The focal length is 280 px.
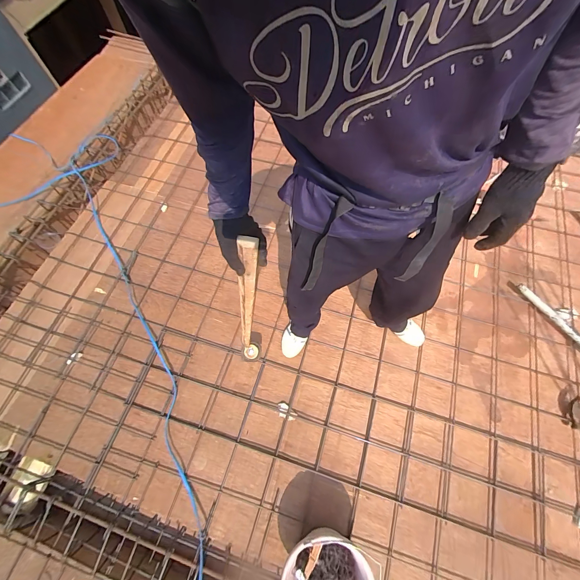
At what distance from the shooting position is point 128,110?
1940 mm

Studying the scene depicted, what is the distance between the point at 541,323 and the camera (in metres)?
1.282

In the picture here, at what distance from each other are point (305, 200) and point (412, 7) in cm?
27.9

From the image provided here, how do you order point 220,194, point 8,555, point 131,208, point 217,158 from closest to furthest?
point 217,158, point 220,194, point 8,555, point 131,208

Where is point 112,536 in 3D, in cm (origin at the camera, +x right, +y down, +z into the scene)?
(-61.0, 84.5, 97.3)

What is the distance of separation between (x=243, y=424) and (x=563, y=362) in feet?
4.526

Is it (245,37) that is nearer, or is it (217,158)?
(245,37)

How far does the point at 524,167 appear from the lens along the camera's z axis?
390mm

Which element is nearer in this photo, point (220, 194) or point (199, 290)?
point (220, 194)

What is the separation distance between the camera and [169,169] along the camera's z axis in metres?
1.630

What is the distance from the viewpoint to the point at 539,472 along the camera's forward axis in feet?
3.465

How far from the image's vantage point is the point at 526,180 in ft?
1.313

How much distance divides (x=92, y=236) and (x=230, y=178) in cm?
131.8

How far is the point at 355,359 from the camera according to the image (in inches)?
46.59

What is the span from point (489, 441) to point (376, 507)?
0.503 m

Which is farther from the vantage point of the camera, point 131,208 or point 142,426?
point 131,208

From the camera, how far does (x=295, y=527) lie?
3.181ft

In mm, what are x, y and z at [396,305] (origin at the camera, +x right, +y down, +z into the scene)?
(304, 45, 810)

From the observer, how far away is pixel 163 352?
1.195m

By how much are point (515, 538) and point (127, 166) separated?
8.132 ft

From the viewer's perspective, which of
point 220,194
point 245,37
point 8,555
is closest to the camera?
point 245,37

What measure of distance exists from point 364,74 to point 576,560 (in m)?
1.619

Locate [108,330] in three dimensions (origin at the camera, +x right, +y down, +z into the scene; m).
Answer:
(-0.813, 0.181, 1.268)
